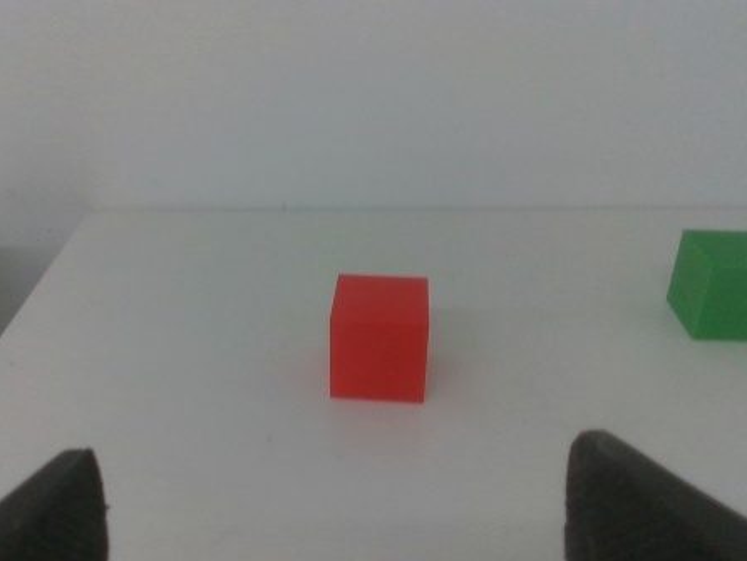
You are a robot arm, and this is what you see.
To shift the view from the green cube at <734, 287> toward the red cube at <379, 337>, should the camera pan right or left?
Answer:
left
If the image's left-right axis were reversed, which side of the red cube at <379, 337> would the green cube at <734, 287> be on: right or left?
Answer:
left
